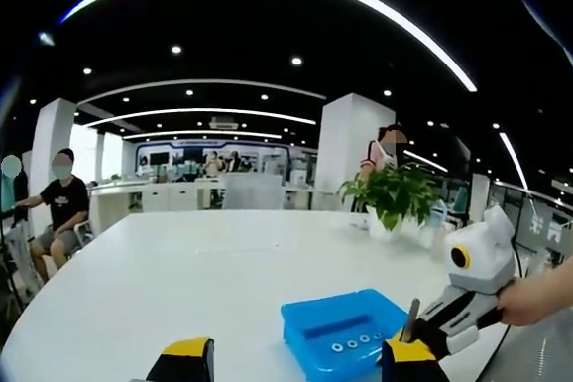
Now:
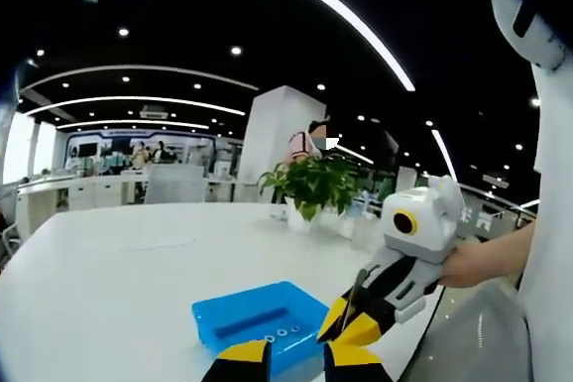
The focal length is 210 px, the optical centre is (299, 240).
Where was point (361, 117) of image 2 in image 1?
[430, 122]
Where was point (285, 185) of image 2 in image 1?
[366, 193]
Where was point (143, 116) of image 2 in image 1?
[213, 127]
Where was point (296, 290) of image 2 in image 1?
[381, 297]
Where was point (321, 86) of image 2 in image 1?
[387, 92]
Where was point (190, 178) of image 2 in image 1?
[268, 186]
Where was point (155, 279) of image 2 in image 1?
[238, 280]
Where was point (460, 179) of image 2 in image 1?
[530, 185]
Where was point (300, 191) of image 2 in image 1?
[382, 201]
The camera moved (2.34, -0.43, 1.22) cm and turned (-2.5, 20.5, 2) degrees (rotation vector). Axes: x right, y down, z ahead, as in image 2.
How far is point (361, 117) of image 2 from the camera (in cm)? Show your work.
Same point in image 1: (430, 122)
Lens distortion: too large to triangulate
Depth by eye ≈ 343.7 cm
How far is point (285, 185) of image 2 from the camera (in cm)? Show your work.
Same point in image 1: (366, 193)
Lens distortion: small
Corrected for the turn = (366, 193) rotated by (2.5, -20.5, -2) degrees = (287, 185)
Disparity in x = 287 - 285 = 2 px, too small to triangulate
Depth by eye ≈ 77.6 cm
